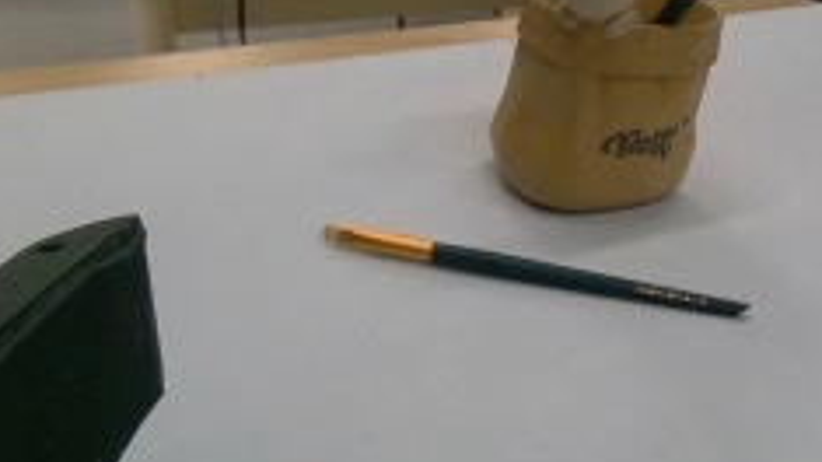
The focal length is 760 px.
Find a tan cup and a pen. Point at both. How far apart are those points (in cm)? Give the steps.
Tan cup: at (596, 110), depth ≈ 28.2 cm
Pen: at (407, 246), depth ≈ 27.1 cm
Difference across the image ≈ 8.6 cm
Depth difference = 28.2 - 27.1 = 1.1 cm
Distance = √(difference across the image² + depth difference²) = √(8.6² + 1.1²) = 8.7 cm
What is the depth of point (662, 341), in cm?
24.4
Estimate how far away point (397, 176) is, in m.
0.327
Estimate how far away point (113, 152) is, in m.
0.329
